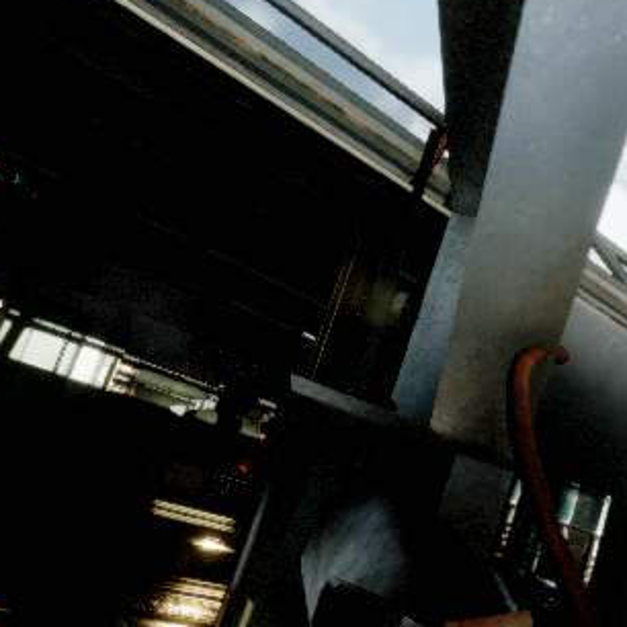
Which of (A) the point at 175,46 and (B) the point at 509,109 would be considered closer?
(B) the point at 509,109

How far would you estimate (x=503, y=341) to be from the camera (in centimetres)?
86

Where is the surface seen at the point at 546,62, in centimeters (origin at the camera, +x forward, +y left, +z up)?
(73, -25, 27)

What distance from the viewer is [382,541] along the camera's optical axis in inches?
38.8

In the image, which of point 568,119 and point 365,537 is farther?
point 365,537

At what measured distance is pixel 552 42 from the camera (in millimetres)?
719

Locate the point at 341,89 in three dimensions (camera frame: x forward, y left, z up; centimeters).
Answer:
(227, -9, 78)

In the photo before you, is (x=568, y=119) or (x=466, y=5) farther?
(x=466, y=5)

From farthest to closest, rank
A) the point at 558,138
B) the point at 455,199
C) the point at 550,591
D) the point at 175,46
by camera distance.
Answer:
the point at 455,199 > the point at 175,46 > the point at 550,591 > the point at 558,138

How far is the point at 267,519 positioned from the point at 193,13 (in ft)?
4.73

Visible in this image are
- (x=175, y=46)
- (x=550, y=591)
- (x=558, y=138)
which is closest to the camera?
(x=558, y=138)

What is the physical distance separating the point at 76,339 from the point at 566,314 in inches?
367

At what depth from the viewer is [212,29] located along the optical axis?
1779 millimetres

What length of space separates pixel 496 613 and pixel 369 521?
332 mm

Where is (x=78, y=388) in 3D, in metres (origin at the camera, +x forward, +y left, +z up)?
(9.37, 3.45, -1.09)

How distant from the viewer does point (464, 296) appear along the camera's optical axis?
0.86m

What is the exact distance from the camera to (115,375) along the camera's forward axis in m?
9.89

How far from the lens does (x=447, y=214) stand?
1.93 m

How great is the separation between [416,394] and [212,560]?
7.69 m

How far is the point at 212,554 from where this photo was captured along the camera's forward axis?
8.68m

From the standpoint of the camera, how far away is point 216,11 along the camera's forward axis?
1.91 m

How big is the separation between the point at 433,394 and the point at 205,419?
9.18 metres

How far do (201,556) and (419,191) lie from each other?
26.8 ft
